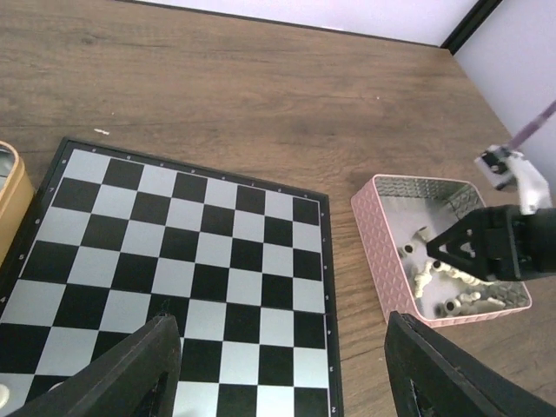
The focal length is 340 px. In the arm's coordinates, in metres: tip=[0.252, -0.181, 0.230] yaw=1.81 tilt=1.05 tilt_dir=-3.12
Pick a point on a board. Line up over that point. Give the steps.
Board: pixel (130, 238)
Going straight down, the gripper lands at: (191, 395)
Gap right in the image: about -0.069 m
Gap up in the image: about 0.120 m
Image right, in the arm's axes = (cos(yaw), sin(yaw)) = (cos(1.81), sin(1.81)) = (-0.237, 0.972)
Image up, in the arm's axes = (-sin(yaw), cos(yaw)) = (-0.972, -0.237)
Move = gap right * image right + gap up * image up = -0.069 * (-0.237, 0.972) + 0.120 * (-0.972, -0.237) = (-0.100, -0.096) m
New position = tip + move = (0.252, -0.181) + (-0.100, -0.096) = (0.152, -0.277) m
Distance to move = sqrt((-0.100)^2 + (-0.096)^2) = 0.139 m
Already lined up (within 0.02 m)? 0.139 >= 0.02, so no
